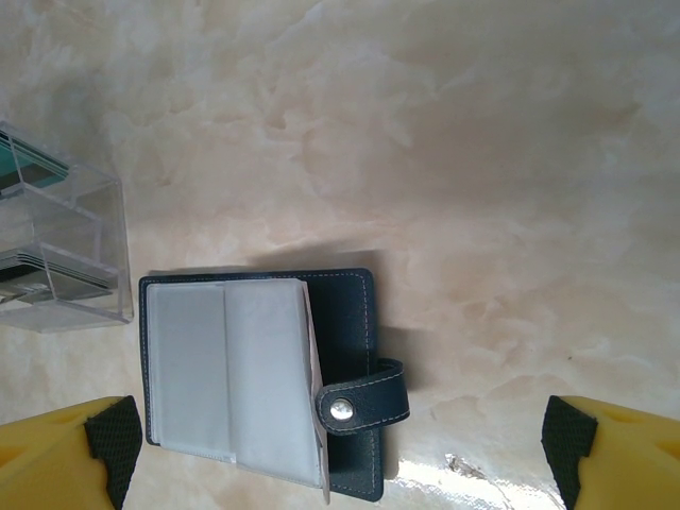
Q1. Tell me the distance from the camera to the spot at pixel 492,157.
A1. 0.174 meters from the camera.

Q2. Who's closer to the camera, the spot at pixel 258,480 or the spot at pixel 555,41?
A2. Should be the spot at pixel 555,41.

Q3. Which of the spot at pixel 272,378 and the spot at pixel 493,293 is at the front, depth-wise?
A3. That's the spot at pixel 493,293.

